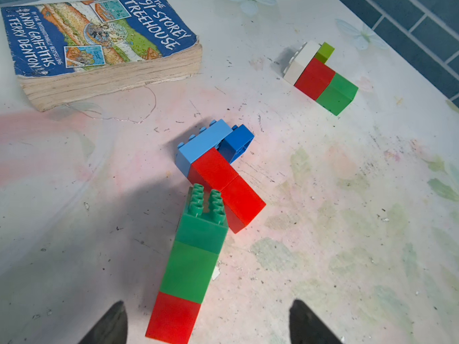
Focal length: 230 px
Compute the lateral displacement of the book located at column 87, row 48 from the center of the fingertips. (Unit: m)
Left by 0.132 m.

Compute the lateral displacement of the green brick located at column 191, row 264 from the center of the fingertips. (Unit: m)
Left by 0.010 m.

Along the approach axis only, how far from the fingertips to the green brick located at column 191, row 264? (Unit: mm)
41 mm.

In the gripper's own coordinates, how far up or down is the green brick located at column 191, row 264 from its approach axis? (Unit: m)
Down by 0.023 m.

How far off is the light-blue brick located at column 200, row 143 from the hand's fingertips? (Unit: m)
0.160 m.

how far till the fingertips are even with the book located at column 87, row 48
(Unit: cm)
22.0 cm.

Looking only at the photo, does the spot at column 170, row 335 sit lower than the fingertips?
Yes.

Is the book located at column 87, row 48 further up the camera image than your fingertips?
Yes.

